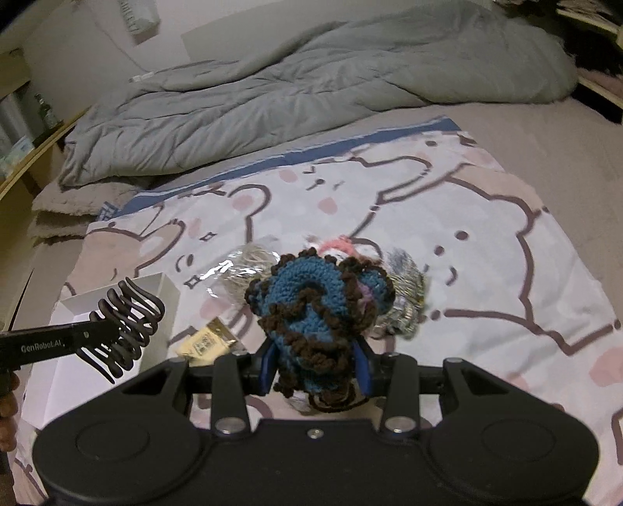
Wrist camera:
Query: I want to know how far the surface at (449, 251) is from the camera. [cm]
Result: 35.2 centimetres from the camera.
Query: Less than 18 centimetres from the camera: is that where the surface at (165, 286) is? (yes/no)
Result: no
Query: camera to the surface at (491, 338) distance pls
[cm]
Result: About 26.5 centimetres.
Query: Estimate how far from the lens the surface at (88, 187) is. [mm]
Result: The camera is 629 millimetres from the surface at (88, 187).
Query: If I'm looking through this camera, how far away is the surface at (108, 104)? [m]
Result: Its depth is about 0.720 metres.
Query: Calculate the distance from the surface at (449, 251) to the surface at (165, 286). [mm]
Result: That's roughly 400 millimetres.
